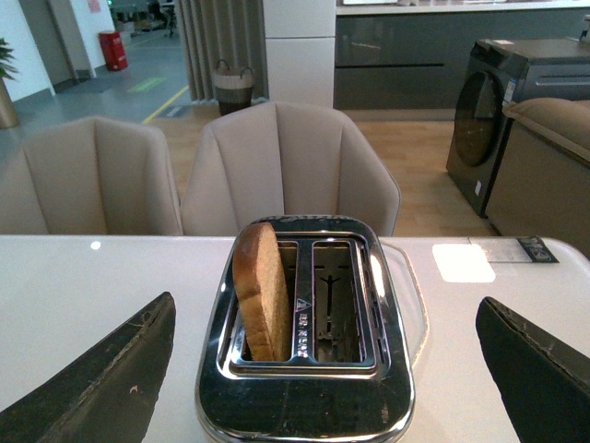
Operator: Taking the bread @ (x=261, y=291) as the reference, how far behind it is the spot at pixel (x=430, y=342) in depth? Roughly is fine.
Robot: approximately 0.22 m
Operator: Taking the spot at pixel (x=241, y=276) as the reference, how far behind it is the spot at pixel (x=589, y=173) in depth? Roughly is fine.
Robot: approximately 0.99 m
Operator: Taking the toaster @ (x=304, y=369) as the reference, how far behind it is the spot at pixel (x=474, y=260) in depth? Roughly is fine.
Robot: approximately 0.39 m
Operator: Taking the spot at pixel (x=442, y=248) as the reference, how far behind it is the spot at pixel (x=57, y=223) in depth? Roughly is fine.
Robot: approximately 0.20 m
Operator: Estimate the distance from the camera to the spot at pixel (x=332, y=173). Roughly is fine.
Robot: approximately 0.89 m
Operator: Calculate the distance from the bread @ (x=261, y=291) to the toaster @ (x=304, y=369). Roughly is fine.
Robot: approximately 0.06 m
